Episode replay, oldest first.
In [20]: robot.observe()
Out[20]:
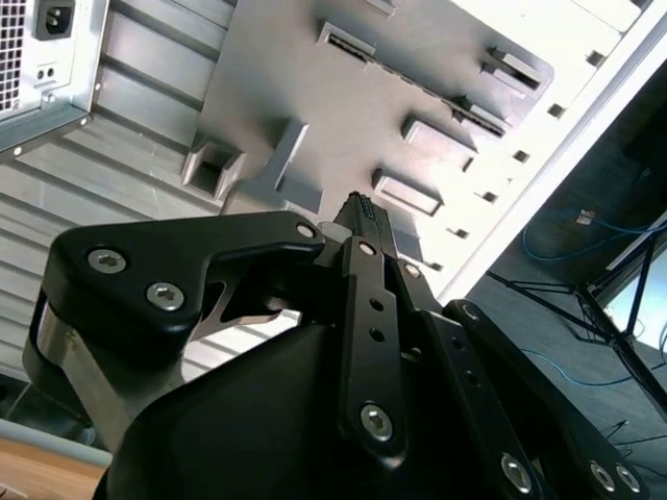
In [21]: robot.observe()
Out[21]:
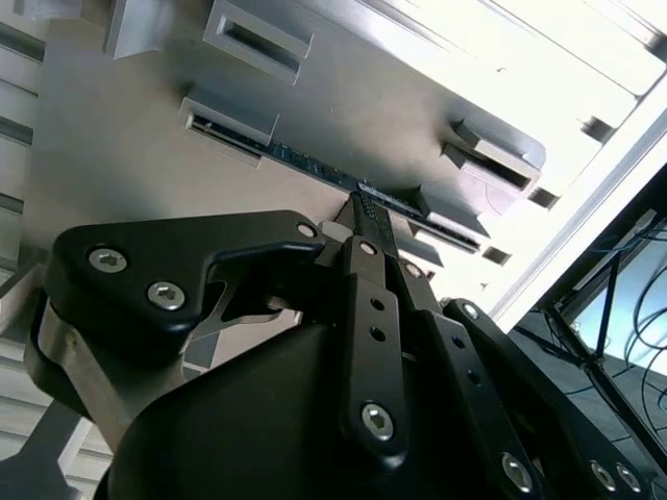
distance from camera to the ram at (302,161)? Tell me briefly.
Close to 17.4 cm.
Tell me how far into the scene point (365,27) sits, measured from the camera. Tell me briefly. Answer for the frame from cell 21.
16.8 cm, roughly.
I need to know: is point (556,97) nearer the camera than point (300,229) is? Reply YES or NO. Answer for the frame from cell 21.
NO
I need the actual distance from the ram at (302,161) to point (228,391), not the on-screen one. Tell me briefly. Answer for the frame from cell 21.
roughly 12.3 cm
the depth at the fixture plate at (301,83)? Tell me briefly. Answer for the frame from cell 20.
Around 29.7 cm.
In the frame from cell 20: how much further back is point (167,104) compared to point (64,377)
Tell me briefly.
By about 23.1 cm.
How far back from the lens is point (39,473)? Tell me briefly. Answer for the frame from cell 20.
That's 81.3 cm.
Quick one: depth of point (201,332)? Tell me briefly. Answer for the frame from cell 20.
Point (201,332) sits about 9.7 cm away.
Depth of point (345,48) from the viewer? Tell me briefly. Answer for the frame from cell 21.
It's about 16.8 cm away.
